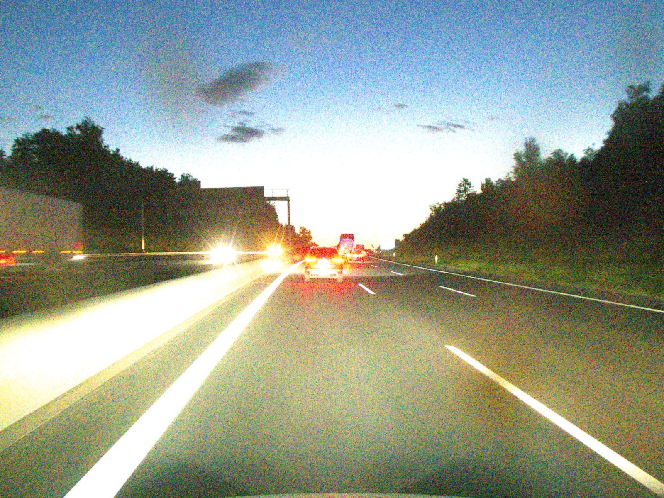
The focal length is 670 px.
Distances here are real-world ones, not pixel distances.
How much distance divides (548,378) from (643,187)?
37053 millimetres

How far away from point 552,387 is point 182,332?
670 cm

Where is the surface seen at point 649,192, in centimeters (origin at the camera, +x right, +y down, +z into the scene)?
(1935, -330, 4117)

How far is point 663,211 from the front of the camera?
36.9 metres

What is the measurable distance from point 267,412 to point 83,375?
7.61 feet

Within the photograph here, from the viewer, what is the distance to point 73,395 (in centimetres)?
684

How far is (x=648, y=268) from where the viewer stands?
30827mm

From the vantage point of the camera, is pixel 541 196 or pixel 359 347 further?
pixel 541 196

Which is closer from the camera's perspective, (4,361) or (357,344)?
(4,361)

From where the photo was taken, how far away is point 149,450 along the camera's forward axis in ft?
16.8

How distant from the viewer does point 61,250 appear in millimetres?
38519

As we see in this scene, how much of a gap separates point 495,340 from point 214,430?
24.0 ft

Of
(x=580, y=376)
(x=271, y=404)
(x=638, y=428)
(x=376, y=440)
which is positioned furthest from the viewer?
(x=580, y=376)

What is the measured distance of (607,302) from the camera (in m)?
21.7

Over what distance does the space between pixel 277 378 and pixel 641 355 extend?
19.0 ft

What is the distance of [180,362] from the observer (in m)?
9.02

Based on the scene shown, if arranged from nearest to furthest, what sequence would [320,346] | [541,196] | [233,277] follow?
[320,346]
[233,277]
[541,196]

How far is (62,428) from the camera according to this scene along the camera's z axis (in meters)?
5.64

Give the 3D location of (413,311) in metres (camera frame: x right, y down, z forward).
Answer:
(2.11, 1.53, 17.36)

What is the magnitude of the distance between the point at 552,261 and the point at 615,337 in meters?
33.1

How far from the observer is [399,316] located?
15814 millimetres

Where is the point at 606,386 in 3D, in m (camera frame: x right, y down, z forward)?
(3.20, 1.53, 7.87)

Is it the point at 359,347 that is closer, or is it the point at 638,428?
the point at 638,428
